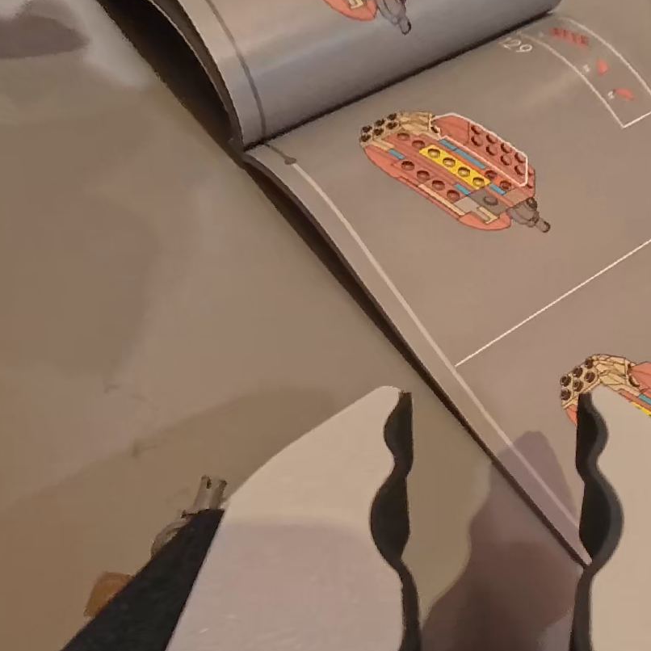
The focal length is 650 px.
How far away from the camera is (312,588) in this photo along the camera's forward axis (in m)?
0.079

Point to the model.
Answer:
(199,499)

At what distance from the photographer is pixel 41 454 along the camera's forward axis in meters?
0.176

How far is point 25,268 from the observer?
20.5 cm

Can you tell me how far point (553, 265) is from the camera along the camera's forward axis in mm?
187

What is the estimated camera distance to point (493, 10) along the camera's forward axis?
0.223 m

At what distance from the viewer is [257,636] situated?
7.4 centimetres

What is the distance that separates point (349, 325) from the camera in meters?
0.189

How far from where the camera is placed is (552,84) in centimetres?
21.3

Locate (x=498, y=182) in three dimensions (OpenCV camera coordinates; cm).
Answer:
(5.4, -4.2, 19.8)
